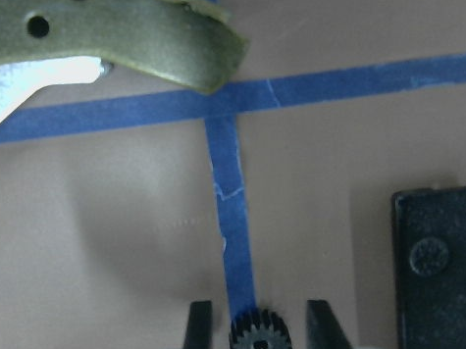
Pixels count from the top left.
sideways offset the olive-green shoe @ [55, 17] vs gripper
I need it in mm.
58 millimeters left
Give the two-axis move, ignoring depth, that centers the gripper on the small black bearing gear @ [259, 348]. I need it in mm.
0 millimeters right, then 5 millimeters down
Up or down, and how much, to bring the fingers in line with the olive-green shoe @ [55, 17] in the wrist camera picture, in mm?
102 millimeters up
